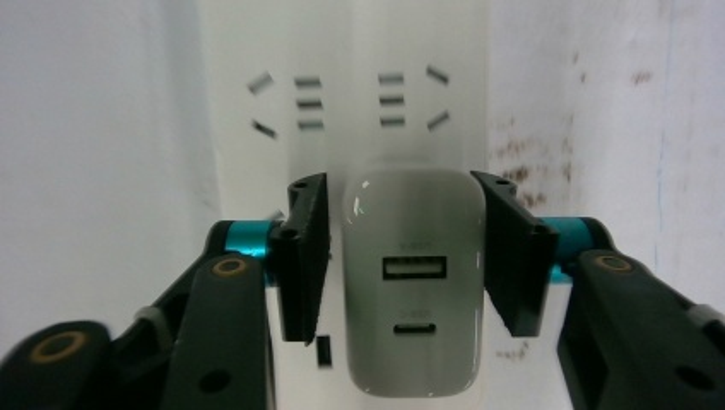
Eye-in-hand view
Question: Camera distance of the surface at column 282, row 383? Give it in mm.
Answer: 129 mm

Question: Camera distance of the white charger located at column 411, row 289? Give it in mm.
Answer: 85 mm

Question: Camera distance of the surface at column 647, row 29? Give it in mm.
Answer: 140 mm

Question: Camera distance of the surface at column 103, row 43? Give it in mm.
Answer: 134 mm

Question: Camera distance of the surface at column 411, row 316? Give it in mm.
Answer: 86 mm

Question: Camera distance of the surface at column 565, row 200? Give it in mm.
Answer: 150 mm

